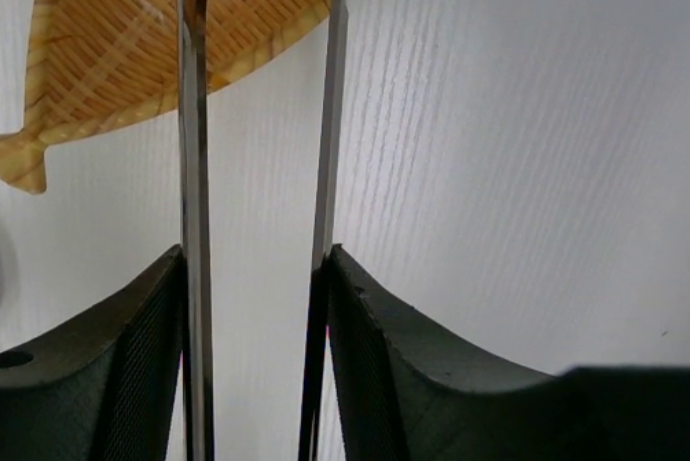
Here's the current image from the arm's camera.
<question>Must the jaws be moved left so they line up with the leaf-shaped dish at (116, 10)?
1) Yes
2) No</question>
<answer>1</answer>
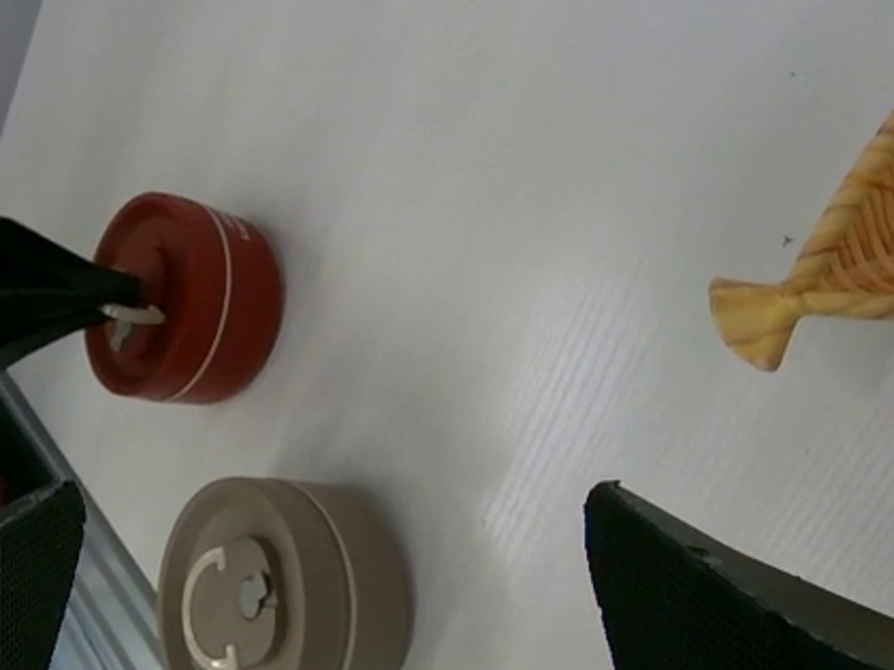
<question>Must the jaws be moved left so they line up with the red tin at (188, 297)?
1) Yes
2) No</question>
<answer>1</answer>
